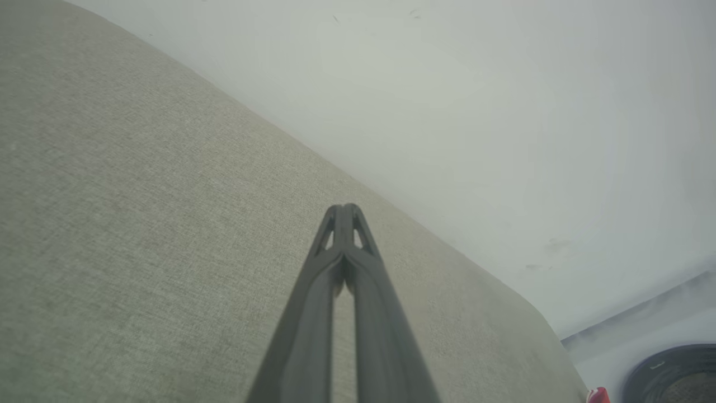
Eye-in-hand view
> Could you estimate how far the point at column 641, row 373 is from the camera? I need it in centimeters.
About 85.0 centimeters
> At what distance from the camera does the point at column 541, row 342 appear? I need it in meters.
About 0.453 meters
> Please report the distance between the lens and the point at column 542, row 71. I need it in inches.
About 20.5 inches
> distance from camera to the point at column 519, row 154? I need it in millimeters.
About 616 millimeters
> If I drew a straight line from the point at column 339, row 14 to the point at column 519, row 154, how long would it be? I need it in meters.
About 0.480 meters
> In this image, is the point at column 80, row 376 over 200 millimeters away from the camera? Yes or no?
No
